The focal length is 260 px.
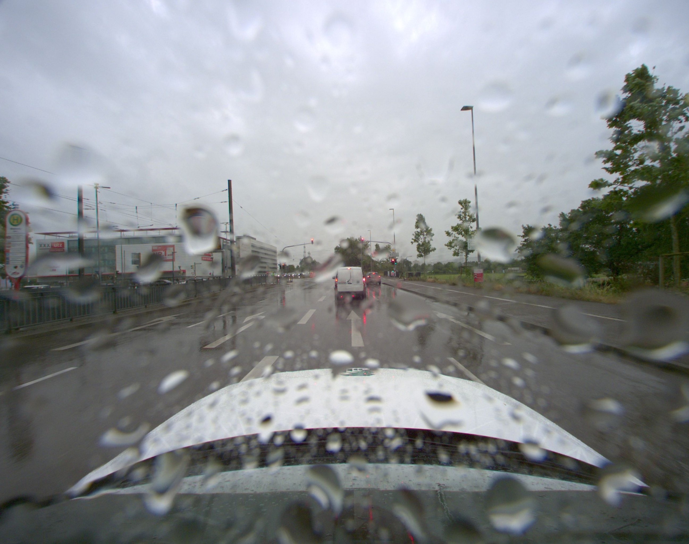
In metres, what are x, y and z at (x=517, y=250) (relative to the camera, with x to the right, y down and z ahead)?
(31.55, -3.78, 48.22)

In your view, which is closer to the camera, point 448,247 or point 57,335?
point 57,335

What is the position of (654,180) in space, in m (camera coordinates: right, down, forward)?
(9.36, -2.72, 7.92)

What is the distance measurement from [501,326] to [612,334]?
208cm

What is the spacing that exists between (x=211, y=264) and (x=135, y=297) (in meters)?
6.35

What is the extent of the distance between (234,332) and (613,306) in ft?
36.7

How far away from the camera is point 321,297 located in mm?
13642

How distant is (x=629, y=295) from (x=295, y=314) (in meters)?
11.2

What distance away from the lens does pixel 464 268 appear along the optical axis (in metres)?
21.4

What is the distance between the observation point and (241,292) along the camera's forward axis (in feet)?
61.7

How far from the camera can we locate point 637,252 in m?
35.5

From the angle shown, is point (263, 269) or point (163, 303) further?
point (263, 269)

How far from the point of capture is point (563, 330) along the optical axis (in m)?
5.78

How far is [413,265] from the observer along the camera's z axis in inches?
1542

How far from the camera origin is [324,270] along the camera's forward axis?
14.0 m

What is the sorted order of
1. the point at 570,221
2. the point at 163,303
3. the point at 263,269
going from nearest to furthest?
the point at 163,303
the point at 570,221
the point at 263,269

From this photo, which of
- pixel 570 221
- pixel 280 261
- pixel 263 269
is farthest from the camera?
pixel 263 269

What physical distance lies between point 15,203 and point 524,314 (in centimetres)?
4876

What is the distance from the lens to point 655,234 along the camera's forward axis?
2866cm

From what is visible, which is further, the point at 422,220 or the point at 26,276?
the point at 422,220

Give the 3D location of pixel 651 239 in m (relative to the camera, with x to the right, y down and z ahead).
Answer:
(33.84, -3.45, 28.90)

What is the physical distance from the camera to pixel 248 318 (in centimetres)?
855

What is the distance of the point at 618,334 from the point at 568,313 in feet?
7.67
